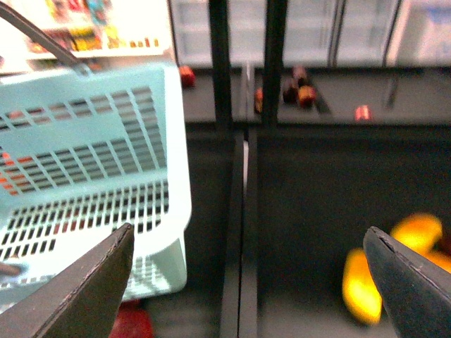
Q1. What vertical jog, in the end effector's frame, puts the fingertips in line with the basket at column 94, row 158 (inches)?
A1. down 5.7 inches

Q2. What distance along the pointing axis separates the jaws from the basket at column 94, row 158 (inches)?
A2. about 13.3 inches

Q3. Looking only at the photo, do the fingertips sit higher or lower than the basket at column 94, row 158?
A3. lower

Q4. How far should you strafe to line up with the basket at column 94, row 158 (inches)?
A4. left 8.9 inches

